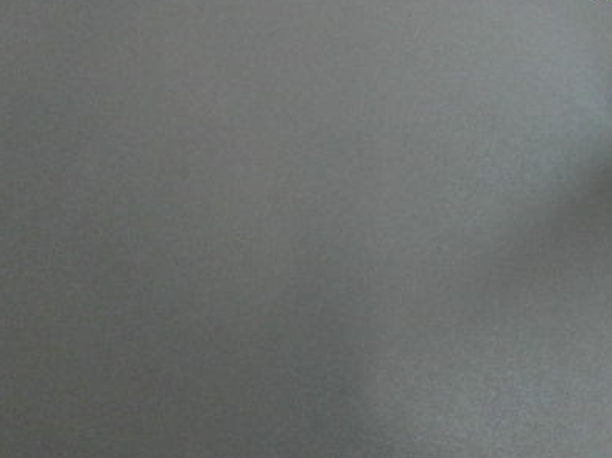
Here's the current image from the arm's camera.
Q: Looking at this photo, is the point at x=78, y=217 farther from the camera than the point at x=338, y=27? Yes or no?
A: No.
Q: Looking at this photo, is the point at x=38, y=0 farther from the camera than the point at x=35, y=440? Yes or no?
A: Yes.
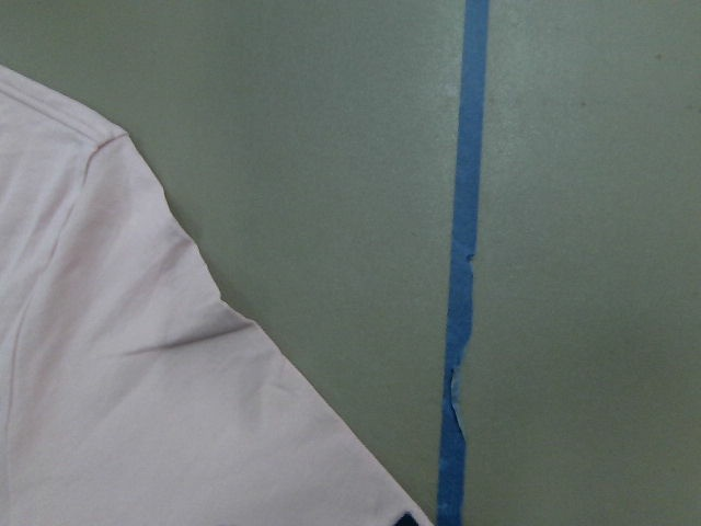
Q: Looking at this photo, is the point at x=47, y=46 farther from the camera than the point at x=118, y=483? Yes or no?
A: Yes.
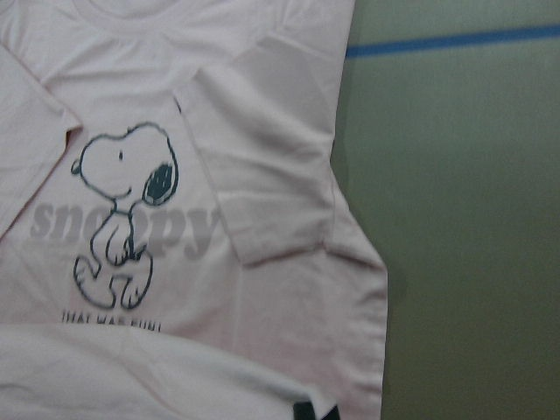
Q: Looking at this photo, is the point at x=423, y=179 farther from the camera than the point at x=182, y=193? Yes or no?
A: No.
